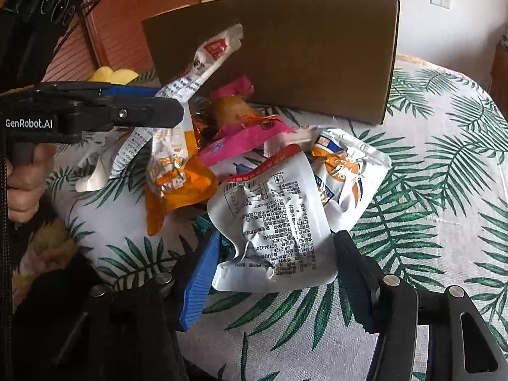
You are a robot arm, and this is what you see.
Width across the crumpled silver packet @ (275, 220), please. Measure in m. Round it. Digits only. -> 0.05
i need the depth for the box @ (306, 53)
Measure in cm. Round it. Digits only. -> 19
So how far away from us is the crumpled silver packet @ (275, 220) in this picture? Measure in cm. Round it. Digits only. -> 11
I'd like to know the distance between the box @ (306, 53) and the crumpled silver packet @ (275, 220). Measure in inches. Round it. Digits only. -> 6
